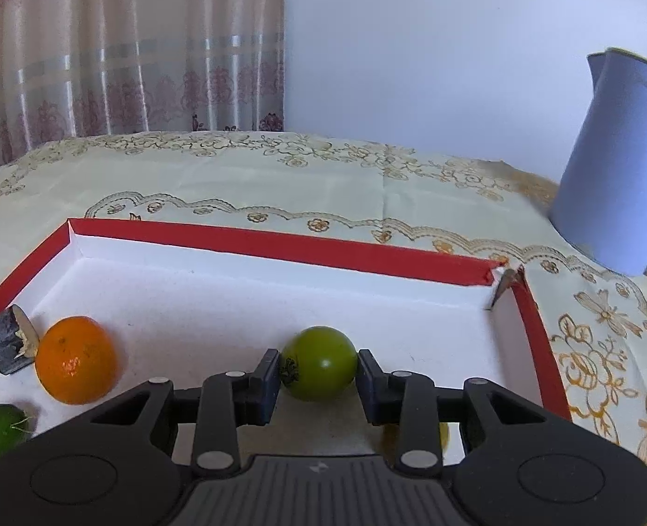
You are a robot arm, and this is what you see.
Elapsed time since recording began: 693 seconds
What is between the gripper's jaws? A small, round green fruit that looks like an unripe tomato is between the jaws.
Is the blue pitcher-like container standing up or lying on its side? It is standing upright, leaning slightly in the view.
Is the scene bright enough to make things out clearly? Yes, the scene is well lit and the main objects are easy to see.
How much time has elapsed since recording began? 693 seconds
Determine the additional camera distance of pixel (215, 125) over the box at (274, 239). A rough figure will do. Approximately 83 cm.
